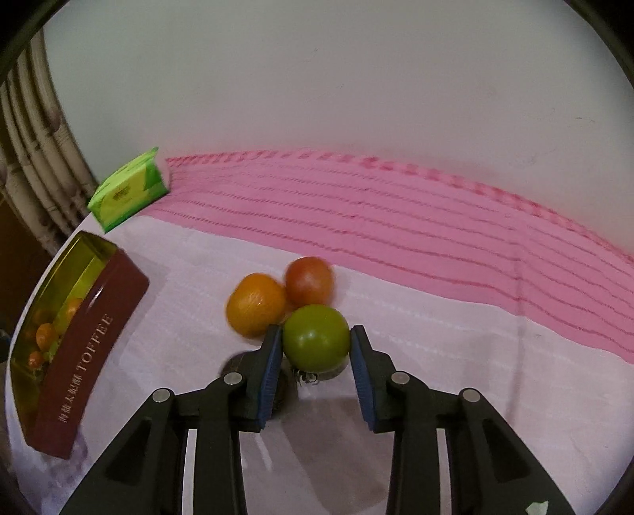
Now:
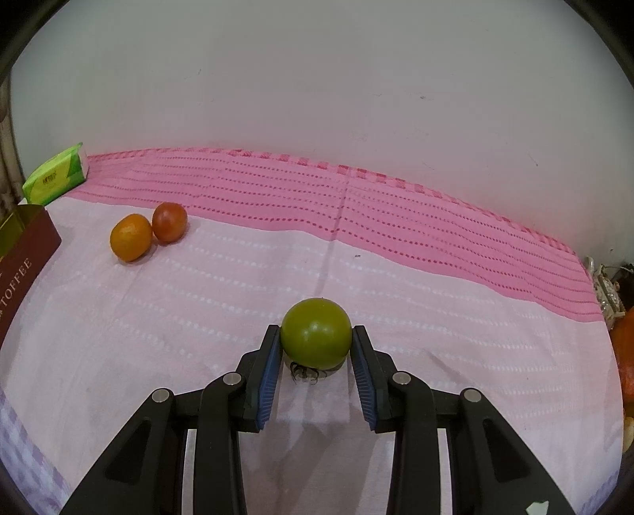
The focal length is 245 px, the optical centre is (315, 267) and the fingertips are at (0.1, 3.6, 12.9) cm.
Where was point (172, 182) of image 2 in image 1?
[296, 204]
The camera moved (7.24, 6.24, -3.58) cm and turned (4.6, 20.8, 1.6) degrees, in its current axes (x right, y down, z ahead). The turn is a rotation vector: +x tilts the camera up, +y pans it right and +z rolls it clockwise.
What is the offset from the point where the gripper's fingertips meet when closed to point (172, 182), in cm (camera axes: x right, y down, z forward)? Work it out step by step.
In image 1: (296, 204)
Lens distortion: too large to triangulate
Depth: about 24.4 cm
Right of the camera: about -17.1 cm
Down from the camera: about -10.2 cm
Offset = (right, down, depth) - fingertips = (-17.1, -10.2, 24.4) - (0.1, 3.6, 12.9) = (-17.2, -13.8, 11.5) cm
Between the fingers? no
